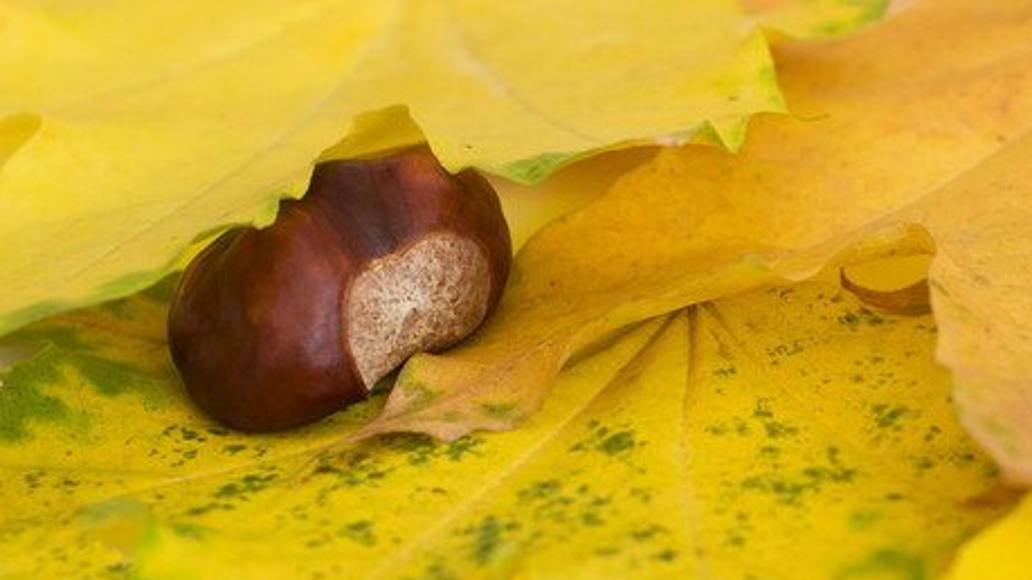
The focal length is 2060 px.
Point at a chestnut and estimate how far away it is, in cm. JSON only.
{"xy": [338, 291], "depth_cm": 18.8}
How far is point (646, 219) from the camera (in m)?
0.20
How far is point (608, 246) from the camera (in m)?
0.20
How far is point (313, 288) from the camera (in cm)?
18.6
